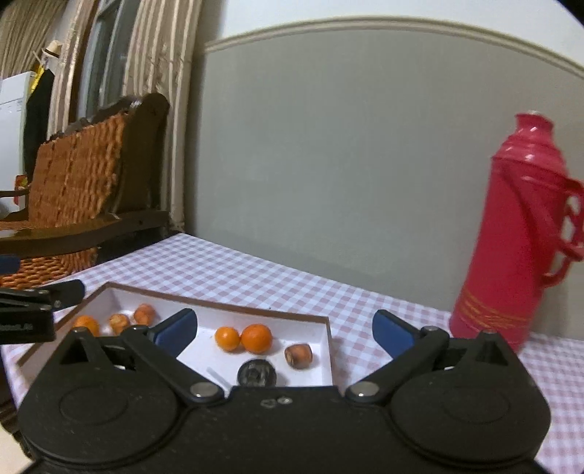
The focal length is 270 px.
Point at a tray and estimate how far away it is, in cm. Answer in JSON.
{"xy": [288, 328], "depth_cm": 33.5}
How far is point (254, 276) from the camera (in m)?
0.523
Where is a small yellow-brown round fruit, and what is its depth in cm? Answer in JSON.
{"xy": [86, 321], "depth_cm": 26.2}
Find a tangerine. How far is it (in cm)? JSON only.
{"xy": [256, 336], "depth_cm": 30.8}
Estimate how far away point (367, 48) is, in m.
0.417
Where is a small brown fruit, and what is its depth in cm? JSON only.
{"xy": [299, 354], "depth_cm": 29.2}
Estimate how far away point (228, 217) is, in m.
0.688
